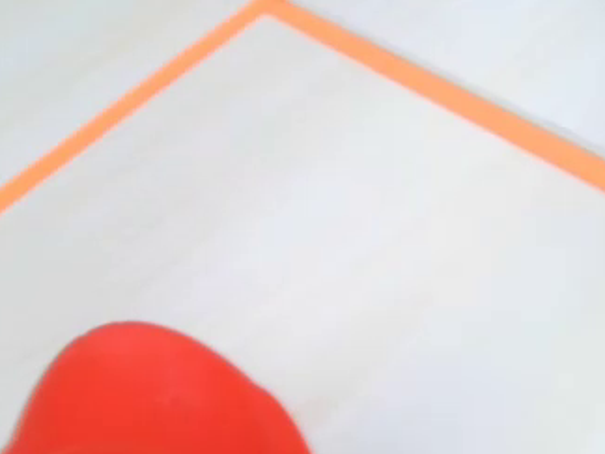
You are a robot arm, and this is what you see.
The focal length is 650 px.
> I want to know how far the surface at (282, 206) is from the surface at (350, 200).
21 millimetres.
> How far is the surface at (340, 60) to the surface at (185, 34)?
61 millimetres.
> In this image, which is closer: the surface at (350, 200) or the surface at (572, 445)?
The surface at (572, 445).
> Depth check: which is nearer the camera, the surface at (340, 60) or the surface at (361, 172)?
The surface at (361, 172).
